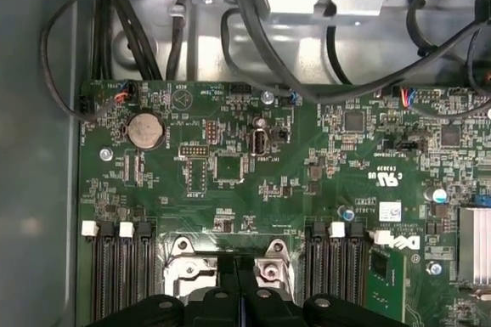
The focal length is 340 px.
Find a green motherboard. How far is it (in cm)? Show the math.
Position in the image: (228, 166)
Edge pixels: (78, 203), (457, 214)
Span in the image = √((457 − 78)² + (214 − 203)²) = 379 px
Physical span ≈ 22.5 cm
Distance from the camera = focal length × physical span / span in the image = 340 × 22.5 / 379 = 20.2 cm
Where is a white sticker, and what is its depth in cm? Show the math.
Position in the image: (390, 209)
Edge pixels: (379, 211), (401, 211)
Span in the image = 401 − 379 = 22 px
Physical span ≈ 1.3 cm
Distance from the camera = focal length × physical span / span in the image = 340 × 1.3 / 22 = 20.1 cm
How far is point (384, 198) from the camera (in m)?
0.198
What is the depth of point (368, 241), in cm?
18.8
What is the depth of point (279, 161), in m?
0.199
